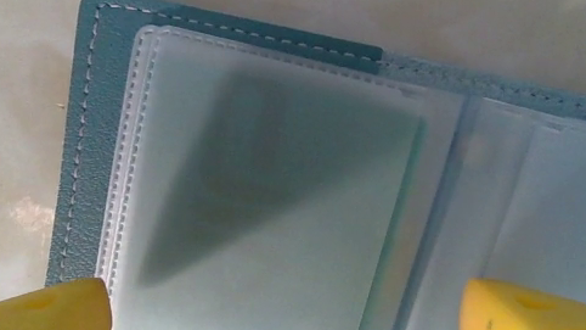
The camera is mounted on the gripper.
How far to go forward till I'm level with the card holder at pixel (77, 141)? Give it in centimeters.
1.6
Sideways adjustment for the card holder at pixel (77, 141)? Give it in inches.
left 1.7
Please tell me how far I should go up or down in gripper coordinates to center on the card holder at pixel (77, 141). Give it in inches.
up 1.1
